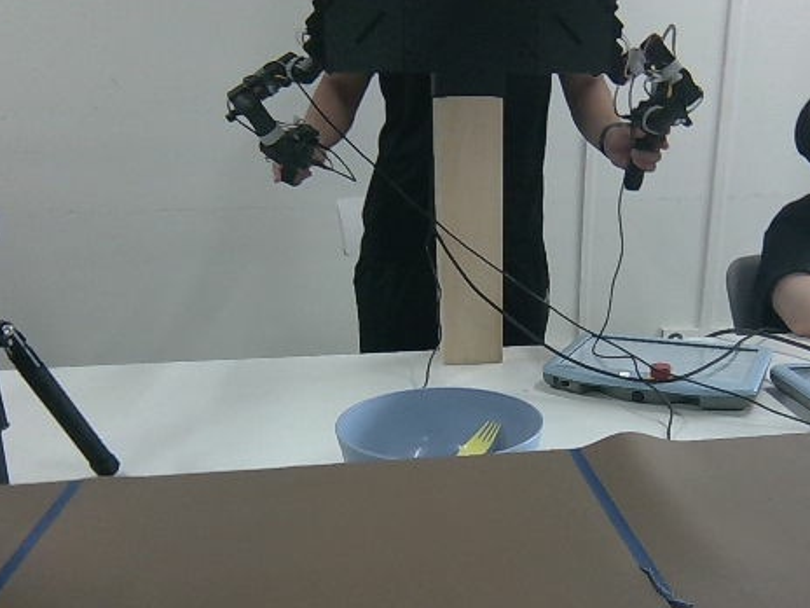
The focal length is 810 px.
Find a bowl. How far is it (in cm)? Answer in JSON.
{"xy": [421, 421], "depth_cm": 83.9}
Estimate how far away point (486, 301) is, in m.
1.193
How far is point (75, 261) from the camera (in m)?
2.324
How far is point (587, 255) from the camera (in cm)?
256.9
